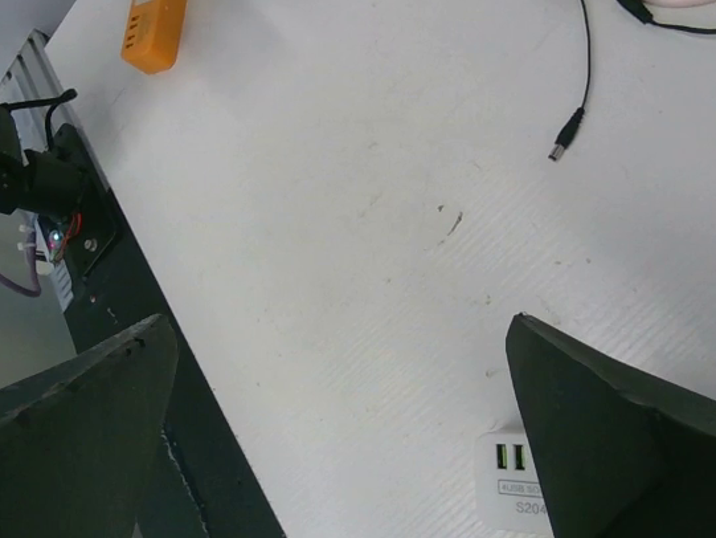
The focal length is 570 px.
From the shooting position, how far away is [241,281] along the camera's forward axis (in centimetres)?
46.0

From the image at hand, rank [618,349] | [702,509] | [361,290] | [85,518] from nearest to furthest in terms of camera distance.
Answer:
[702,509], [85,518], [618,349], [361,290]

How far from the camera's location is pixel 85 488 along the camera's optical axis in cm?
9.8

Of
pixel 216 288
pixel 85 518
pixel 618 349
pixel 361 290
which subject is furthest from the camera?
pixel 216 288

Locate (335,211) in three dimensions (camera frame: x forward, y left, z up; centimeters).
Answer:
(42.3, 1.7, 4.3)

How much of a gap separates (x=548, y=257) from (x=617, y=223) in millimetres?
41

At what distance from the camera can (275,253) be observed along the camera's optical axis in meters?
0.446

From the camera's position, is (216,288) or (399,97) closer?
(399,97)

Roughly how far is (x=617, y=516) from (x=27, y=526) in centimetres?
9.0

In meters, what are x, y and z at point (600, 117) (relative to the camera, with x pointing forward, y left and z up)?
(0.335, -0.142, 0.089)

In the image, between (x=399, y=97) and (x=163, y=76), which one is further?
(x=163, y=76)

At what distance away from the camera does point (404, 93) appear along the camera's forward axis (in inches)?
16.20

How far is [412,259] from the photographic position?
0.384 metres

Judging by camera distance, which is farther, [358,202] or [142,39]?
[142,39]

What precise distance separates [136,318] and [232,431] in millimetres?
154

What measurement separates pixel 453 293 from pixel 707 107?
0.173m

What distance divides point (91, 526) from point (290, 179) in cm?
37.2

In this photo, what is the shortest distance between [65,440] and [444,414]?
28.5cm

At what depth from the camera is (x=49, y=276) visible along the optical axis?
1.998ft

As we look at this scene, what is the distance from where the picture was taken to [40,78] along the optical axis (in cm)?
70.3

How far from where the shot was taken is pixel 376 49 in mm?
432

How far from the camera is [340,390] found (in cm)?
39.3

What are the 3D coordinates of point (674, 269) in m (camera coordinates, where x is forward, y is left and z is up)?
(0.301, -0.165, 0.000)
